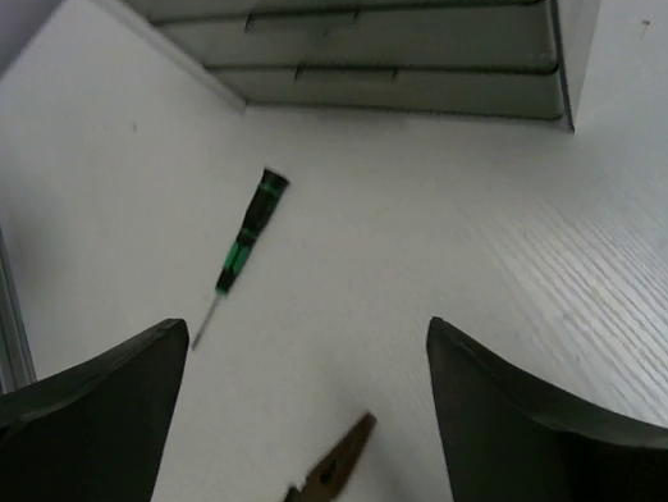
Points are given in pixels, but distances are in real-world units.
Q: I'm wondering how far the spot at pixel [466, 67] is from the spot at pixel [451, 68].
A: 9 millimeters.
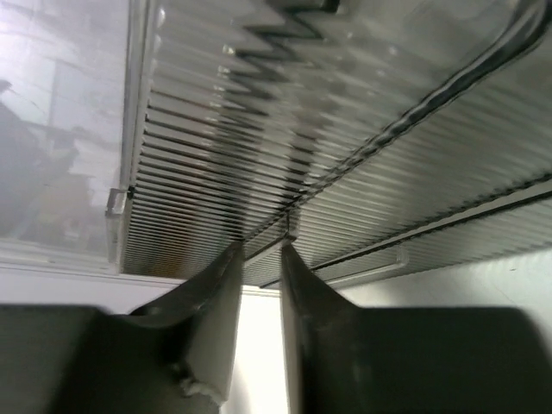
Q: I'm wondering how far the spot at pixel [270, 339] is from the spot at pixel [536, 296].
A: 266 millimeters.
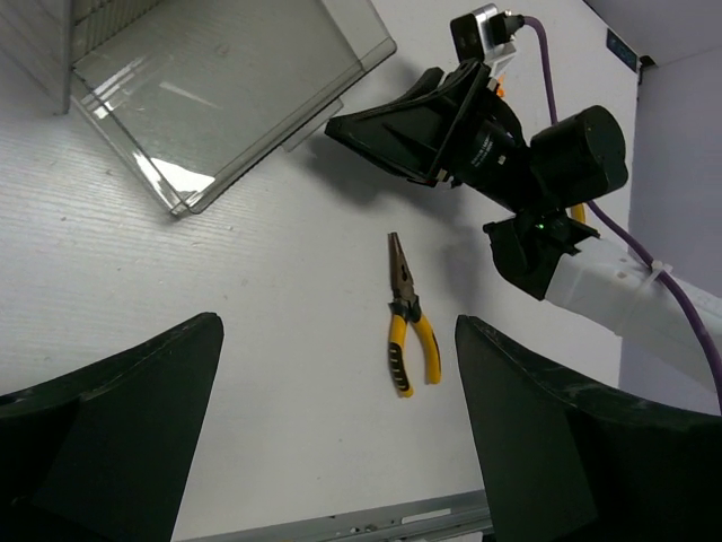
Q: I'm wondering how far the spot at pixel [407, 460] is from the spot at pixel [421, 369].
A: 95 millimeters.
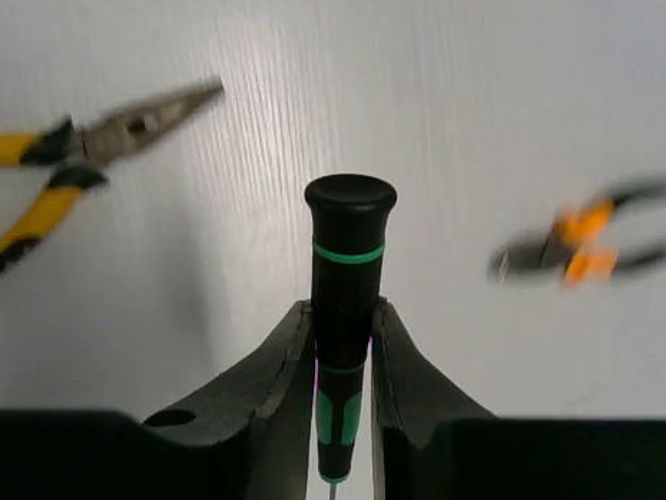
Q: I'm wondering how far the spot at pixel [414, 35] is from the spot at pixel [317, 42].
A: 56 millimeters.
